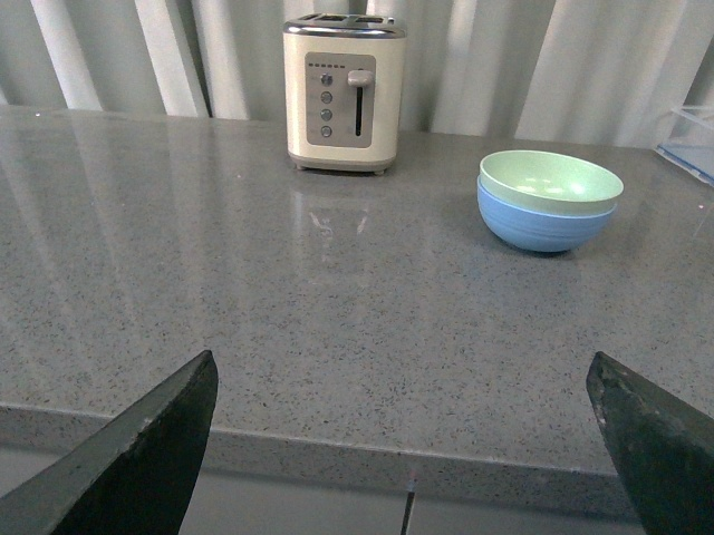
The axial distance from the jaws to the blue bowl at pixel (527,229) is 30 cm.
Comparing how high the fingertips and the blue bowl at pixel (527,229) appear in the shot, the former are lower.
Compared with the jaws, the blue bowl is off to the right.
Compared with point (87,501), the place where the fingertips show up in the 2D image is higher.
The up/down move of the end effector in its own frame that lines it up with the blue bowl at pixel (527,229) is 10 cm down.
